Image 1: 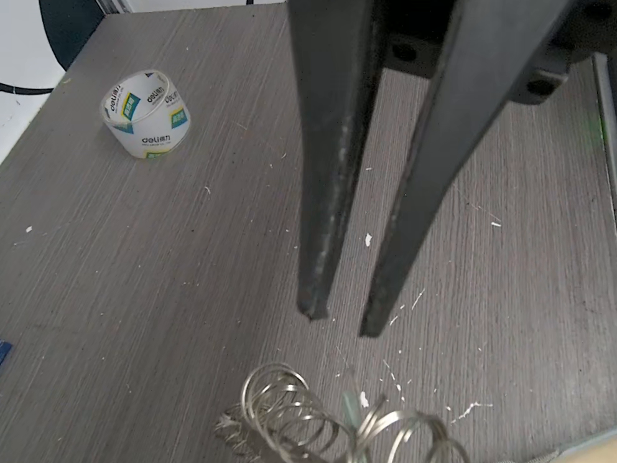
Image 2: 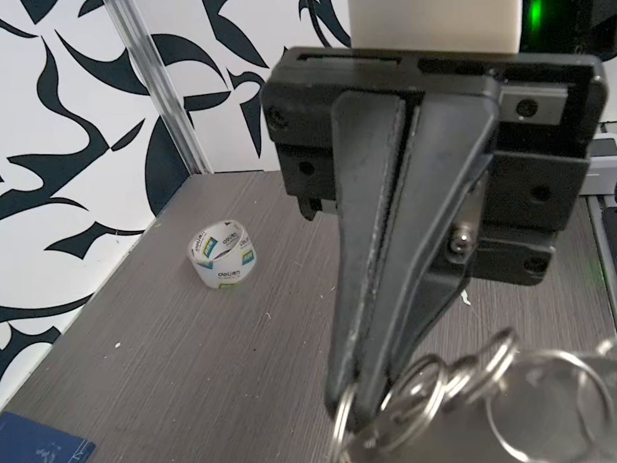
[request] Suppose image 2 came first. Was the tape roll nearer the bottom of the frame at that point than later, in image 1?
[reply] yes
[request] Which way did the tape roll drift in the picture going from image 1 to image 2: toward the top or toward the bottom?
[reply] toward the bottom
